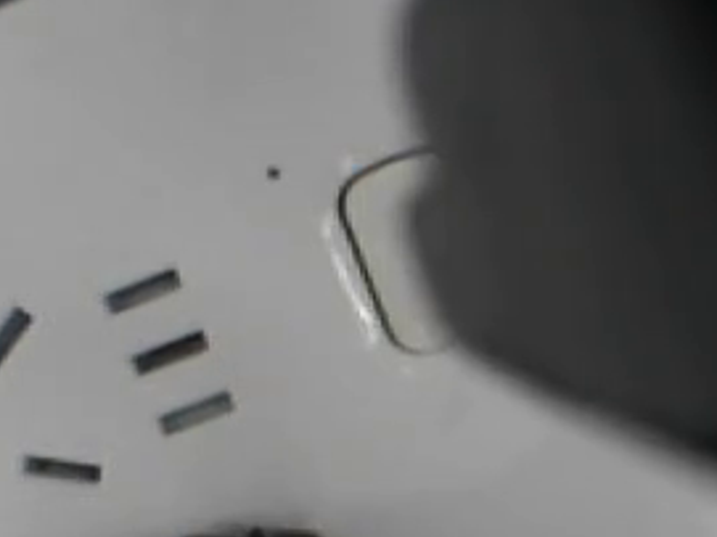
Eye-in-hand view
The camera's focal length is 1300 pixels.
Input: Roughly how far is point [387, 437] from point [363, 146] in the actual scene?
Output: approximately 3.2 centimeters
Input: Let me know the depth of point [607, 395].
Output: approximately 14.0 centimeters
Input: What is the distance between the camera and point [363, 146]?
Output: approximately 13.4 centimeters
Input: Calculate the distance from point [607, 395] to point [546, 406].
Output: approximately 0.6 centimeters
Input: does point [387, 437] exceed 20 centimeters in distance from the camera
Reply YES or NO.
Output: NO
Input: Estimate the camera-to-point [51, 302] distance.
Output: approximately 13.7 centimeters
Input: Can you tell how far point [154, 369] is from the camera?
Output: approximately 13.9 centimeters
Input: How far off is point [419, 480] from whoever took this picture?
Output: approximately 14.2 centimeters
